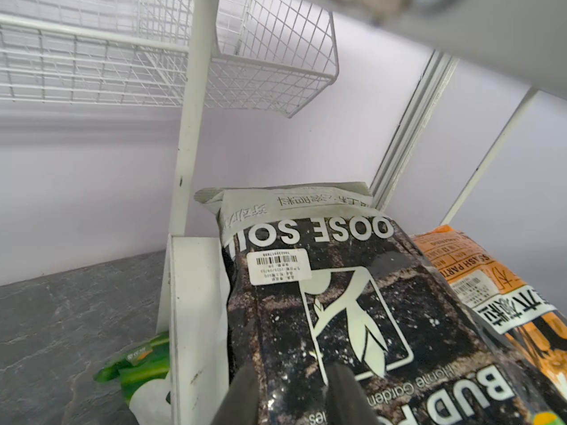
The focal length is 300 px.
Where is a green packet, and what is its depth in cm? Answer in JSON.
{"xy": [141, 365], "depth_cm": 24.6}
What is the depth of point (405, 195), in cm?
67.4
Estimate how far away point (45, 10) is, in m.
0.25
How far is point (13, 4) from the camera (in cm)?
23.3
